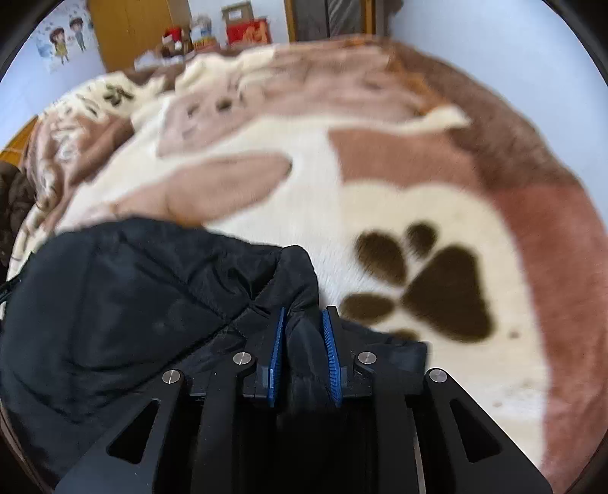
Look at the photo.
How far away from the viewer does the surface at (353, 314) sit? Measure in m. 0.153 m.
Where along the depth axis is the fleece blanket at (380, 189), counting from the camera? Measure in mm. 195 mm.
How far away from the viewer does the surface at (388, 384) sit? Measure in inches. 2.5 in.
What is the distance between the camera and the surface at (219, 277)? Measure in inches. 5.7 in.
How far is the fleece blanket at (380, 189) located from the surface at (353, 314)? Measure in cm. 11.2 cm.
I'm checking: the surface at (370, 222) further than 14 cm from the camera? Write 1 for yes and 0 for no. 1
